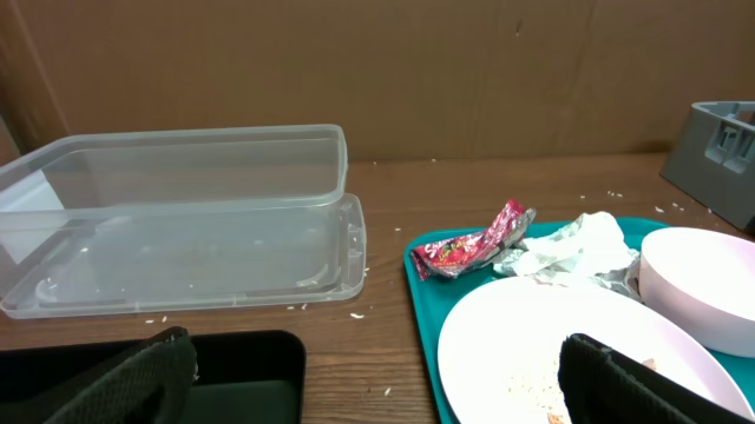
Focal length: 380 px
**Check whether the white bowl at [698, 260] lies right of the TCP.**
Yes

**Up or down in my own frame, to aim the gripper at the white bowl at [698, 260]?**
Down

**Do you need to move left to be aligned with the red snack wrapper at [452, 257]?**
No

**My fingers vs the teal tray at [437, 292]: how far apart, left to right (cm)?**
5.3 centimetres to the right

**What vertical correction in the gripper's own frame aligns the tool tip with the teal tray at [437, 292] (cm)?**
14.6 centimetres down

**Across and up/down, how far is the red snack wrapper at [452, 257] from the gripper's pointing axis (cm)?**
7.0 centimetres to the right, 12.5 centimetres down

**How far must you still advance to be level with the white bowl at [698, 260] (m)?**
~0.221 metres

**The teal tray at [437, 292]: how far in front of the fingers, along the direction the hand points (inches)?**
~8.3 inches

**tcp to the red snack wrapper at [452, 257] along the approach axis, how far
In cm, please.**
~23.8 centimetres

